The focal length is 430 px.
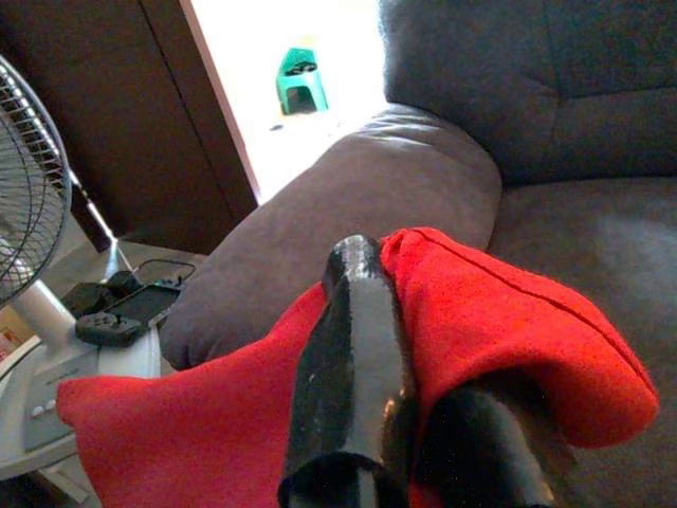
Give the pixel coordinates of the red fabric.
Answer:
(498, 329)

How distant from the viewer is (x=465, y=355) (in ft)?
0.178

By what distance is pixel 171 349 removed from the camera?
0.400 metres

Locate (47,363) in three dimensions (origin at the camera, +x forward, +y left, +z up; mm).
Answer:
(640, 446, -180)

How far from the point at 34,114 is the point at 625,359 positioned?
1.761 feet

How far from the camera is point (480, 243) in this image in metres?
0.535

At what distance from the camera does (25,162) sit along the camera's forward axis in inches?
17.67

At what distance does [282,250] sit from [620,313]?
0.332m

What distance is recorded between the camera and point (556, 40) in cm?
61.0

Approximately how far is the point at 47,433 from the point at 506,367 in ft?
2.211

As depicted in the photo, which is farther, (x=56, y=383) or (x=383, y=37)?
(x=383, y=37)

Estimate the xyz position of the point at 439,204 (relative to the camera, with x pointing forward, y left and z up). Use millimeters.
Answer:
(517, -121, 49)

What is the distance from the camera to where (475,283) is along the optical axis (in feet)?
0.219

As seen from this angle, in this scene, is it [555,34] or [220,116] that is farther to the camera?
[220,116]

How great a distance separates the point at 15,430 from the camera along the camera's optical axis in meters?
0.564

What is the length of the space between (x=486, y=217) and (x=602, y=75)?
266 mm

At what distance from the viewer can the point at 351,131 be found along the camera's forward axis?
0.705 m

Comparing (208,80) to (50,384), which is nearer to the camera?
(50,384)
